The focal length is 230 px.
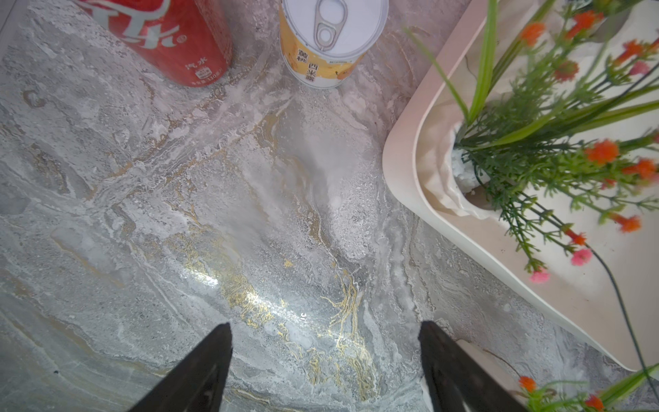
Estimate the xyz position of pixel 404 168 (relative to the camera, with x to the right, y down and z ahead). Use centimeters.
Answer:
(5.8, -2.4, 17.3)

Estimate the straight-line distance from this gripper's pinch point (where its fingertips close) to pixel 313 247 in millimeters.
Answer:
140

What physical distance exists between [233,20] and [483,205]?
245 mm

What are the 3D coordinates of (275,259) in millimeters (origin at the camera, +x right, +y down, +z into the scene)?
(-51, 53, 228)

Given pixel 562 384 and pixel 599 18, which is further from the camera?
pixel 562 384

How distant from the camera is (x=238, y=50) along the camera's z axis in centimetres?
20.1

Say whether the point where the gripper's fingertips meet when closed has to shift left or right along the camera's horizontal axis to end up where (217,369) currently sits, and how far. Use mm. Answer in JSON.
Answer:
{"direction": "left", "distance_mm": 39}

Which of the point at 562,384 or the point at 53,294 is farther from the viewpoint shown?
the point at 562,384

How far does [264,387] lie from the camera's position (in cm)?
24.1

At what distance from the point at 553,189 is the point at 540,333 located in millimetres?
305

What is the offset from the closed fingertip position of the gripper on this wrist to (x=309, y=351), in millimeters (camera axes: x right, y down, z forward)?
(-19, 99, 151)

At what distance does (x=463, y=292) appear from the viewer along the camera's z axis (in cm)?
27.5

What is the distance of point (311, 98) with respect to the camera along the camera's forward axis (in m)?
0.217

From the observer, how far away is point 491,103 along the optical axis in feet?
0.438

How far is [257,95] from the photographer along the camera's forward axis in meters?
0.208

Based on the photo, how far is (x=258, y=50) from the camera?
0.668 feet

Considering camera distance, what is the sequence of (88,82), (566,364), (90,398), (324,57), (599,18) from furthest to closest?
(566,364), (90,398), (88,82), (324,57), (599,18)

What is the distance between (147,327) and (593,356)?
57.1cm

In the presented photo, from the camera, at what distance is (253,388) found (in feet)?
0.785

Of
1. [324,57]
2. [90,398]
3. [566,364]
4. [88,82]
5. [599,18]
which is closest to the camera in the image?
[599,18]

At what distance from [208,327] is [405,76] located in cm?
30.1

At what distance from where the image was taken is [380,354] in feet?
0.864

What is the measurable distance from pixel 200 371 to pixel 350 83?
0.740ft

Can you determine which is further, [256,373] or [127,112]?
[256,373]

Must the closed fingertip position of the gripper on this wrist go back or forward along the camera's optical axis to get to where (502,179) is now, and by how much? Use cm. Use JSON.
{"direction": "forward", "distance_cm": 5.2}

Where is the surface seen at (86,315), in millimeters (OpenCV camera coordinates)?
(-210, 93, 202)

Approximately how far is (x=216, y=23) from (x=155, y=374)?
284 millimetres
